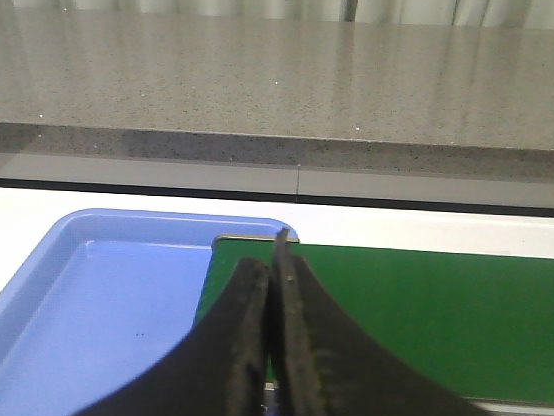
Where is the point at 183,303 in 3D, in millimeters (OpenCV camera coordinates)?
(-89, 91, 474)

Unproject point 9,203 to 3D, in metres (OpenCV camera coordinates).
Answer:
(-0.328, -0.006, 0.603)

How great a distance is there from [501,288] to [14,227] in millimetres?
508

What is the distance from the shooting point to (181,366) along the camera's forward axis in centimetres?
7.3

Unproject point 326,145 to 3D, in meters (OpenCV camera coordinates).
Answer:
(0.059, -0.075, 0.582)

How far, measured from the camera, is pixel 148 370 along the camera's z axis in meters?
0.07

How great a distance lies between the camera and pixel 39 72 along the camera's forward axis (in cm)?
72.9

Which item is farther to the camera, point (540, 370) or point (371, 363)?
point (540, 370)

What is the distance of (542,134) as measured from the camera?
23.74 inches

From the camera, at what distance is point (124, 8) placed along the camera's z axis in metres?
1.05

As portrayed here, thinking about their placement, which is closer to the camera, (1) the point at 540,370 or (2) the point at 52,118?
(1) the point at 540,370

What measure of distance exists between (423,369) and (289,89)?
471 millimetres

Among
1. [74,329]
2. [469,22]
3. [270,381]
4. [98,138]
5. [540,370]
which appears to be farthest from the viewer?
[469,22]

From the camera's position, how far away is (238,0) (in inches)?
40.64

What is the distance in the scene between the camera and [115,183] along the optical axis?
0.63 metres

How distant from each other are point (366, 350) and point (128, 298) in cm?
43.4

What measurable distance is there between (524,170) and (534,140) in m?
0.04

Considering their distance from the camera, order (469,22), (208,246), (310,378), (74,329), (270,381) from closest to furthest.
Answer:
(310,378), (270,381), (74,329), (208,246), (469,22)

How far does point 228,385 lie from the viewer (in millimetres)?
68

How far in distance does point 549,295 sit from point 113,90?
575 mm

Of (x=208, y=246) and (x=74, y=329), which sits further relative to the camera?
(x=208, y=246)

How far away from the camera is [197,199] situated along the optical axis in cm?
62.9

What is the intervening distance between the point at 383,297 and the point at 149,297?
8.78 inches
